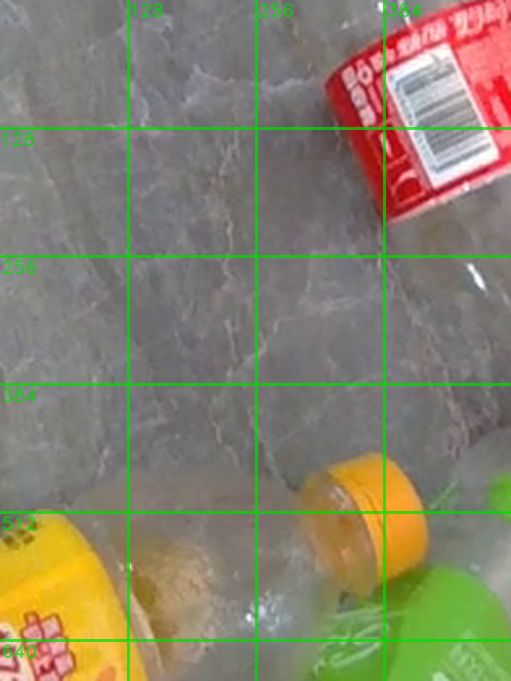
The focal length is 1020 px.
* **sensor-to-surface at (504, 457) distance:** 27.5 centimetres
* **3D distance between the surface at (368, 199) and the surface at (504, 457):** 9.0 centimetres
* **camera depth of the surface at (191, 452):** 27.8 centimetres
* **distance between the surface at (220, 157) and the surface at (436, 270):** 7.1 centimetres
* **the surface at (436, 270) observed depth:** 29.5 centimetres
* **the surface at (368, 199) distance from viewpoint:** 31.2 centimetres
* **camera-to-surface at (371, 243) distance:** 31.1 centimetres
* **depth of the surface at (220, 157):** 29.5 centimetres
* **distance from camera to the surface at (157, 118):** 28.9 centimetres
